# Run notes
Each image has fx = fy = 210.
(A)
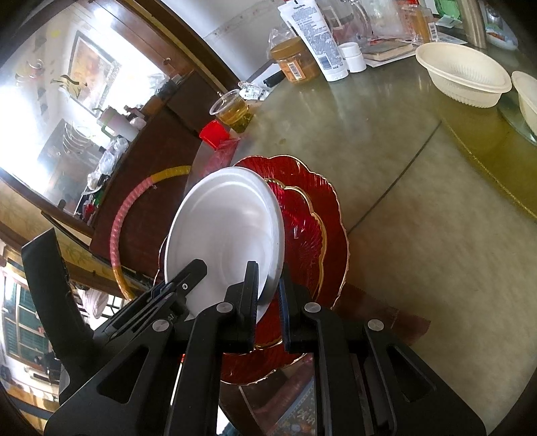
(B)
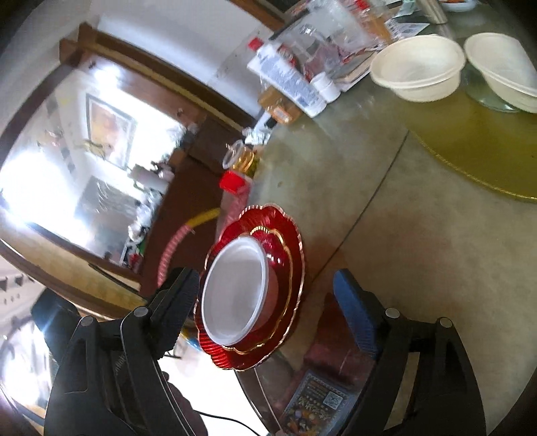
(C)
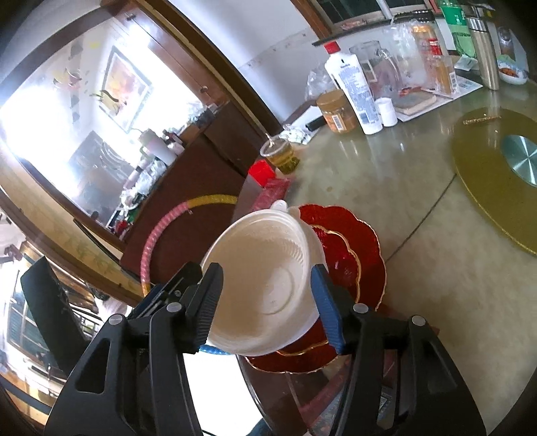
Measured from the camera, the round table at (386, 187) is 29.0 centimeters away.
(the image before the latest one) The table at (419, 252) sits 15.7 centimeters from the camera.
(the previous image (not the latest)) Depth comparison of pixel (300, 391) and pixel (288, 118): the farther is pixel (288, 118).
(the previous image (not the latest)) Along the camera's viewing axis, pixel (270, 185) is 40.8 centimeters out.
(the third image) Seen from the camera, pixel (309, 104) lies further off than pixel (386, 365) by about 49.3 centimeters.
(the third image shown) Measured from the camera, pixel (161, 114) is 118.0 centimeters away.
